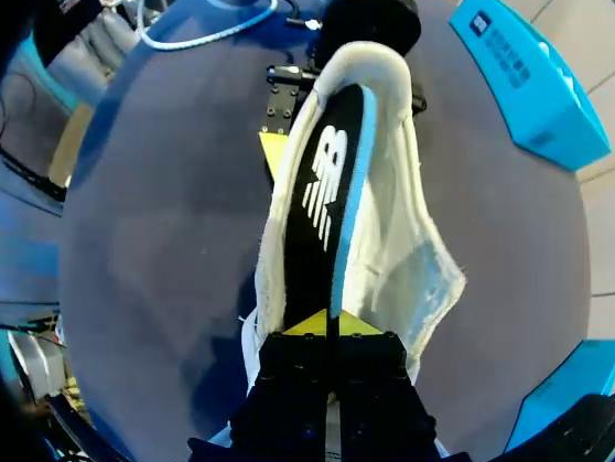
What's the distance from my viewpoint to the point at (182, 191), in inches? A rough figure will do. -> Depth: 7 inches.
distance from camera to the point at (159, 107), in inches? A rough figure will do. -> The camera is 8 inches from the point at (159, 107).
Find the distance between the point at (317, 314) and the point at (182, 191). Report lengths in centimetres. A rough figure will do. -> It comes to 16 centimetres.
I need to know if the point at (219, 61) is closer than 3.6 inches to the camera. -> No.
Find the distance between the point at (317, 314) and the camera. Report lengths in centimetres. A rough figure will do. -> 11 centimetres, roughly.
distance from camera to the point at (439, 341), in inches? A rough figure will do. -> 7 inches, roughly.
